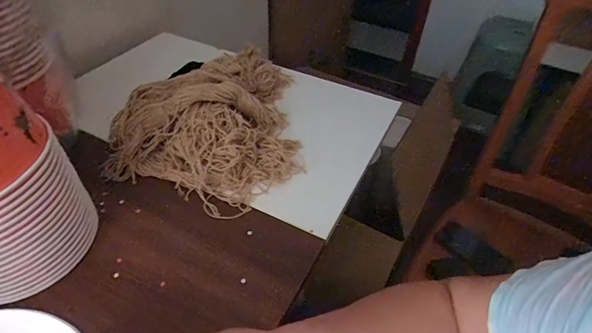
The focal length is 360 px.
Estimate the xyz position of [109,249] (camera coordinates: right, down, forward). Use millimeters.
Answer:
(-226, 100, 439)

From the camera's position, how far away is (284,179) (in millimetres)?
532

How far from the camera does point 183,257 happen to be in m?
0.434

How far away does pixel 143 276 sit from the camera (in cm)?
41.7

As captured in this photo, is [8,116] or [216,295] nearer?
[8,116]

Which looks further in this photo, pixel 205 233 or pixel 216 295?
pixel 205 233

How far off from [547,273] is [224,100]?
1.433ft

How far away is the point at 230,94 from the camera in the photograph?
54.3 centimetres

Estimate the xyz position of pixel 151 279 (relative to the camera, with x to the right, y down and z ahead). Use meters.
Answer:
(-0.164, 0.129, 0.414)

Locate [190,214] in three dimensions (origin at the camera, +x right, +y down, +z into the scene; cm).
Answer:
(-13.9, 6.3, 47.8)

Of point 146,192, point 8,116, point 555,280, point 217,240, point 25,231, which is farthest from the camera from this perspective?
point 146,192

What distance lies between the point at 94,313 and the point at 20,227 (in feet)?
0.373

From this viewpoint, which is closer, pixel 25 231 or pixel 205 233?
pixel 25 231

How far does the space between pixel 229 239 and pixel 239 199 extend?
2.58 inches

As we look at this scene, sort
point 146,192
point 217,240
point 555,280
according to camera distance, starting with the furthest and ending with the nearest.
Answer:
1. point 146,192
2. point 217,240
3. point 555,280

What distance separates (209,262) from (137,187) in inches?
6.52

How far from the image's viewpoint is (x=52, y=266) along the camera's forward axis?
0.395 meters

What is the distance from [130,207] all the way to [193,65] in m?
0.336

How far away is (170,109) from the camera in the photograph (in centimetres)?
51.8

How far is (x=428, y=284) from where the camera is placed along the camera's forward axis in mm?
355

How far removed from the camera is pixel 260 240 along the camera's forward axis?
0.451 metres

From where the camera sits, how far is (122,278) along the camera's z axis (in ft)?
1.356

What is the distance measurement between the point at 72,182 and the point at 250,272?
0.762 feet
